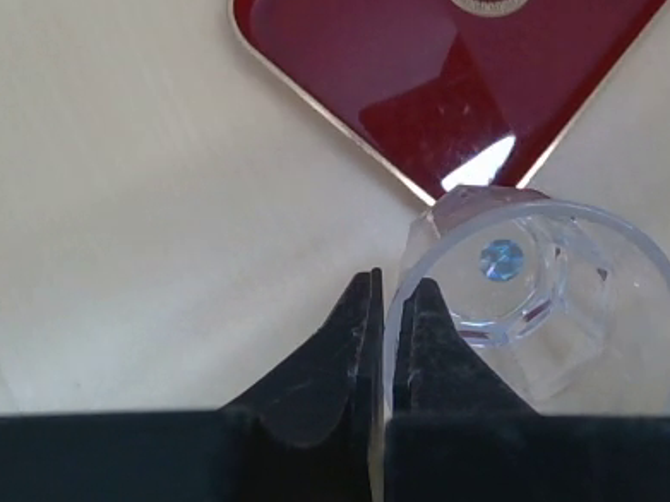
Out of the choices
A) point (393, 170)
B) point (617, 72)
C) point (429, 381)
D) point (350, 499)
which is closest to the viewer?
point (350, 499)

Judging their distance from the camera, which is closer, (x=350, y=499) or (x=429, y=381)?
(x=350, y=499)

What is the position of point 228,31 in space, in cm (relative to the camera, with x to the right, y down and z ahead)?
(-5.1, -10.6, 32.6)

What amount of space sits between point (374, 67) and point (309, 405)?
26.7 cm

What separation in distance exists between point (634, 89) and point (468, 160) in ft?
0.328

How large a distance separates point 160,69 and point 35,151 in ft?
0.219

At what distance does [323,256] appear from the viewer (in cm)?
32.1

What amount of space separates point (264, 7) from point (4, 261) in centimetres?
16.5

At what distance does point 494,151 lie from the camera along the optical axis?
12.68 inches

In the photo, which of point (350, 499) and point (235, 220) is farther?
point (235, 220)

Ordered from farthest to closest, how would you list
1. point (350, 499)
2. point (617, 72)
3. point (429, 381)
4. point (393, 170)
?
point (617, 72) > point (393, 170) > point (429, 381) > point (350, 499)

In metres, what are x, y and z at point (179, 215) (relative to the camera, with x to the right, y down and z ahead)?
(-0.071, -0.017, 0.321)

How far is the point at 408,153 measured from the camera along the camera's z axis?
1.055ft

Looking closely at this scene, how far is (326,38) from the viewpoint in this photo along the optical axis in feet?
1.062

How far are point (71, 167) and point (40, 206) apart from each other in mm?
22

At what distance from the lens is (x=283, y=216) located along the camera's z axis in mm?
322

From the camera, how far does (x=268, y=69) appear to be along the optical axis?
32.5 cm

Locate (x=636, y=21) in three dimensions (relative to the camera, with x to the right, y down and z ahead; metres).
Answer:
(0.157, -0.120, 0.327)

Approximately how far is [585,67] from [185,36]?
0.198m

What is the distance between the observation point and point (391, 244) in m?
0.323

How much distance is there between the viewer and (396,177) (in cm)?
30.7

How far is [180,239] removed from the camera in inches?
12.60

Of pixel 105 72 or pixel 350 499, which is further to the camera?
pixel 105 72
